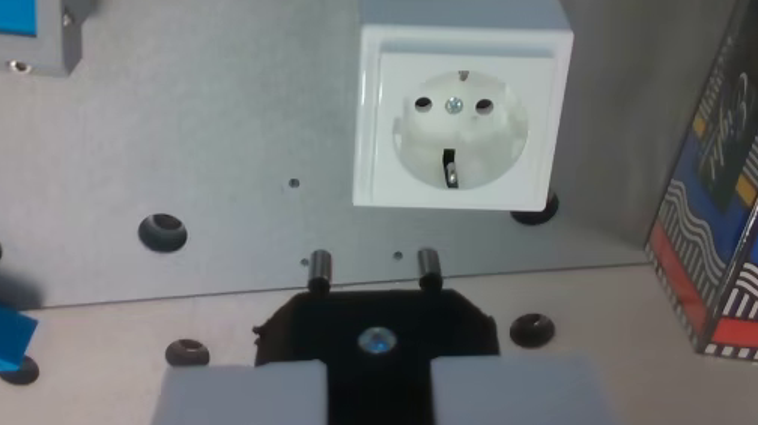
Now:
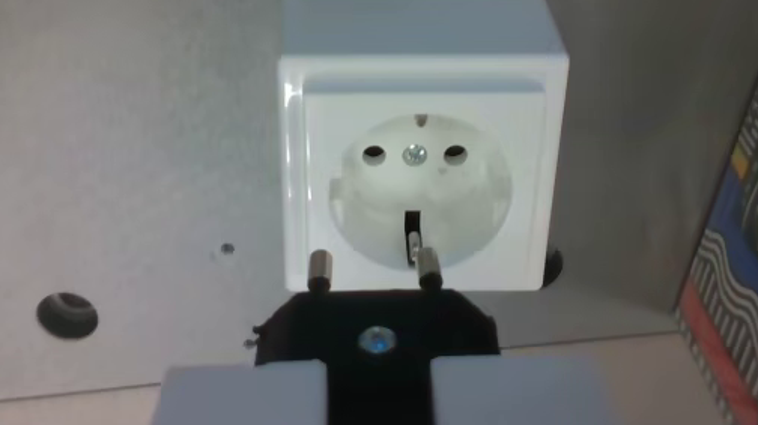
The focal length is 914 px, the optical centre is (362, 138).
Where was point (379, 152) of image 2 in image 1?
[427, 102]
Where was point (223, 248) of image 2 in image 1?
[290, 183]
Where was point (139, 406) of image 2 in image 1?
[213, 313]
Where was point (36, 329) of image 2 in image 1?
[136, 244]
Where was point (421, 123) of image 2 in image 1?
[463, 78]
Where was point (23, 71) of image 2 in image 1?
[149, 34]
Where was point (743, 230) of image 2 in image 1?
[699, 176]
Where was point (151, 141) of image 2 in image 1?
[242, 93]
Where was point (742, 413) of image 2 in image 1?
[693, 311]
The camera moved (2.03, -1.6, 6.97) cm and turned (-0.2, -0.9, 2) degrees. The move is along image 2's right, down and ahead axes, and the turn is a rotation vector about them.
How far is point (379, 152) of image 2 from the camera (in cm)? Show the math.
In image 1: (427, 102)
Lens distortion: small
With the camera's turn undone = (427, 102) rotated by (0.2, 0.9, -2) degrees = (440, 96)
Shift in x = 440 - 379 = 61 px
Pixels from centre = 440 - 362 = 78 px
Depth = (focal length * move right - pixels from centre * move ahead) / shift = (914 * 2.03 - 78 * 6.97) / 61 = (1855.42 - 543.66) / 61 = 1311.76 / 61 = 21.5 cm
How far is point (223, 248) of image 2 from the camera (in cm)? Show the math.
In image 1: (290, 183)
Lens distortion: small
With the camera's turn undone = (290, 183) rotated by (0.2, 0.9, -2) degrees = (306, 182)
Shift in x = 306 - 223 = 83 px
Pixels from centre = 306 - 362 = -56 px
Depth = (focal length * move right - pixels from centre * move ahead) / shift = (914 * 2.03 - (-56) * 6.97) / 83 = (1855.42 - (-390.32)) / 83 = 2245.74 / 83 = 27.1 cm
